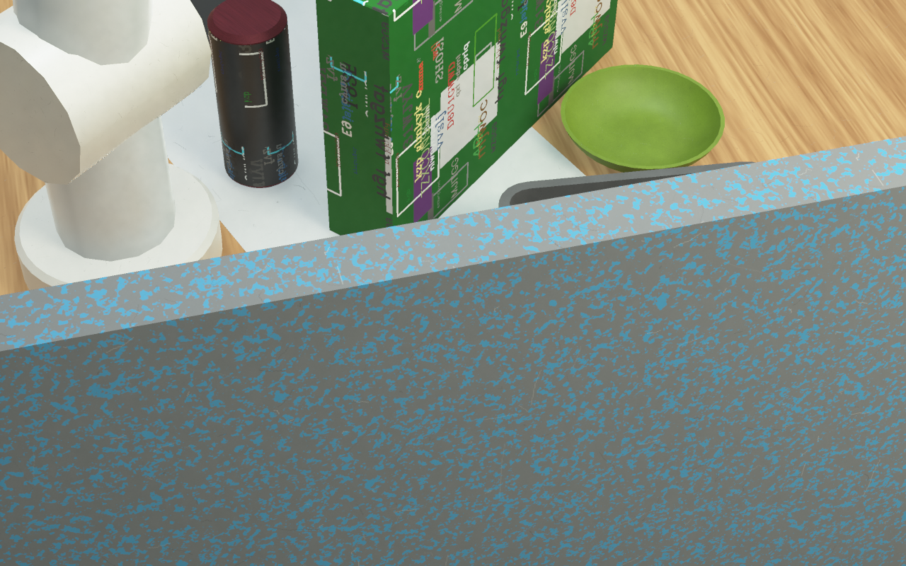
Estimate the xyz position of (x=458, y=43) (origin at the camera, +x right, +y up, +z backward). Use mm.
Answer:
(3, 154, -979)

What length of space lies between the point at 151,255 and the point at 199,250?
3.1 cm

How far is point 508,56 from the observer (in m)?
1.051

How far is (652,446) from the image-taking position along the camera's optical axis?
1.615 feet

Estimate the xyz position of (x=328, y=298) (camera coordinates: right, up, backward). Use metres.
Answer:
(-0.033, -0.004, -0.404)

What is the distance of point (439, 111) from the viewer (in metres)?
0.997

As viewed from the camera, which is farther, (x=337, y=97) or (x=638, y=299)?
(x=337, y=97)

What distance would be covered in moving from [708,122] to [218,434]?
750mm

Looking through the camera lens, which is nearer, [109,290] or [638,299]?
[109,290]

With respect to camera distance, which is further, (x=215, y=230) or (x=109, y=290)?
(x=215, y=230)

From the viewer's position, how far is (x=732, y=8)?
4.094ft

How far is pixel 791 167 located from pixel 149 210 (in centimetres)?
60.6

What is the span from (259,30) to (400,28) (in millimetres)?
130

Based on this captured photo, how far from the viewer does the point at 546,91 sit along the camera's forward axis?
44.57 inches

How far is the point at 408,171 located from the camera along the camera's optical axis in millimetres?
996

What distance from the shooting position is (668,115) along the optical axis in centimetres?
114.1

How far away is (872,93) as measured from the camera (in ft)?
3.848

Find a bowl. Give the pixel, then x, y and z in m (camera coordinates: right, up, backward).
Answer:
[642,118], at (0.142, 0.124, -1.141)
